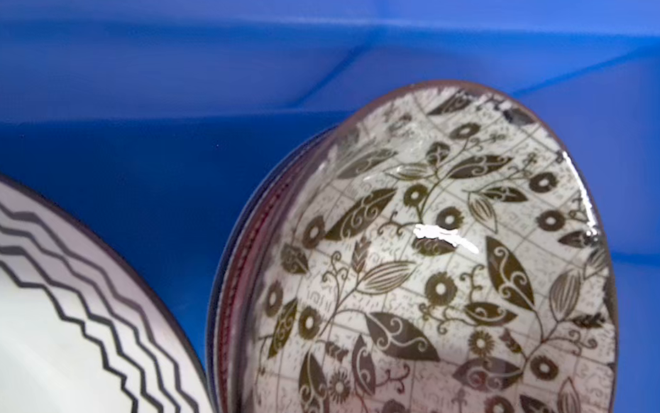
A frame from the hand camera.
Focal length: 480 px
Between the blue plastic bin at (149, 25) and the spot at pixel (47, 311), the more distant from the lens is the spot at pixel (47, 311).
The range from the camera to the spot at pixel (311, 410) is 13.6 centimetres.
From the lens, the spot at pixel (623, 108) is about 14.8 centimetres away.
Of the spot at pixel (580, 130) and the spot at pixel (602, 250), the more distant from the viewpoint is the spot at pixel (580, 130).
From the viewpoint of this photo, the spot at pixel (540, 239) is 14.4 centimetres away.
